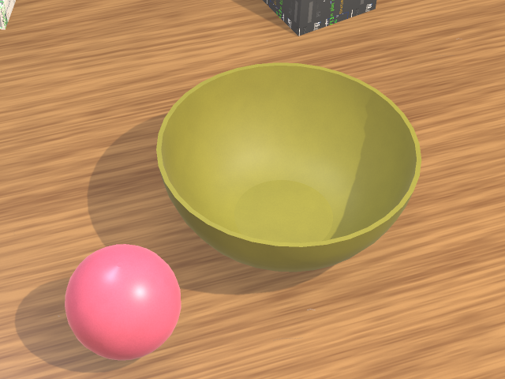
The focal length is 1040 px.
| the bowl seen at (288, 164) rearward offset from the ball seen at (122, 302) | 153 millimetres |
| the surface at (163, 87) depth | 787 millimetres |
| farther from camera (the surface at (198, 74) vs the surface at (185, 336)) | The surface at (198, 74) |
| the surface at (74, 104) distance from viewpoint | 771 millimetres |
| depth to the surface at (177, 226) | 690 millimetres |
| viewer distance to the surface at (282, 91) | 715 millimetres |
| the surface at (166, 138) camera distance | 660 millimetres |
